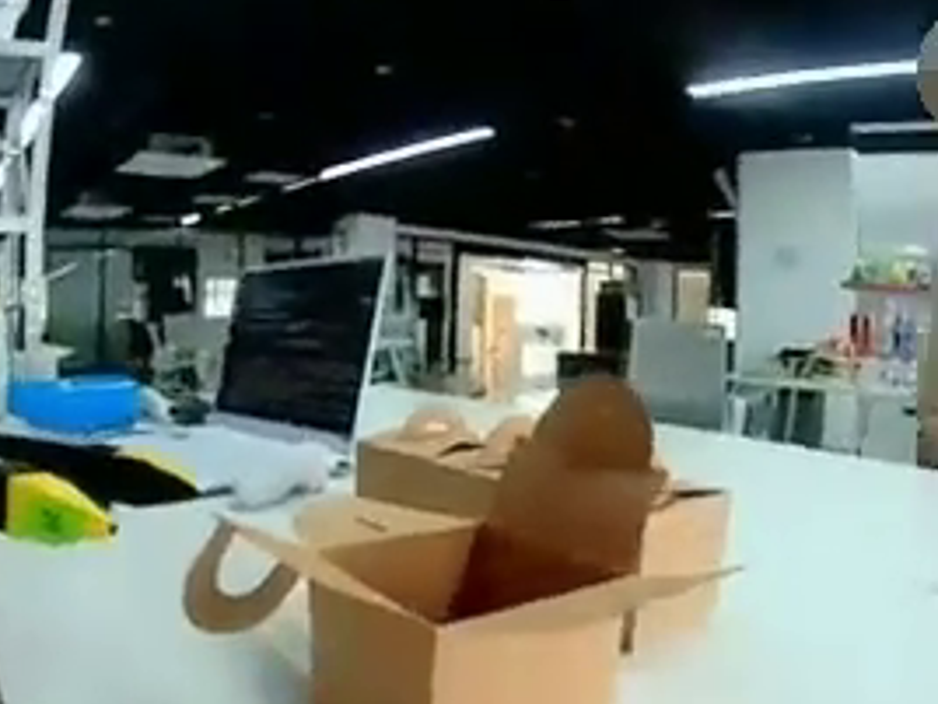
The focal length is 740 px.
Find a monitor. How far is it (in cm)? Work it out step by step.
Pixel: (299, 337)
Endpoints: (284, 429), (314, 260)
Apparent size = sqrt((314 - 284)**2 + (429 - 260)**2) = 172 px
Physical size ~ 23.0 cm
Distance from the camera = focal length * physical size / apparent size = 740 * 23.0 / 172 = 99.0 cm
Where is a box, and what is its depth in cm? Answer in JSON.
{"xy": [463, 635], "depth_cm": 24.2}
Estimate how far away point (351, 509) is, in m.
0.390
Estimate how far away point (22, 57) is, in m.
1.792
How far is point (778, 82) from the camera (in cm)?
360.1
